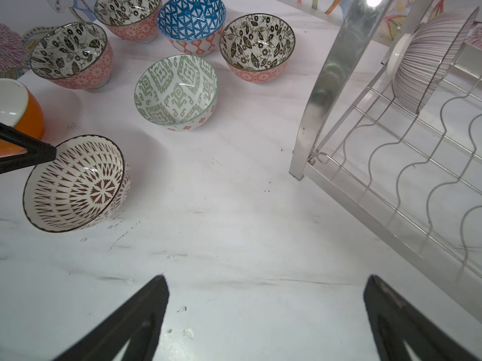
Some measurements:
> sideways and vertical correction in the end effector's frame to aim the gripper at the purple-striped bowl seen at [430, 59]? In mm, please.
Move the gripper 179 millimetres to the right and 90 millimetres up.
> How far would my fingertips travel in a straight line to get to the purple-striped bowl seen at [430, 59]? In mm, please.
About 267 millimetres straight-line.
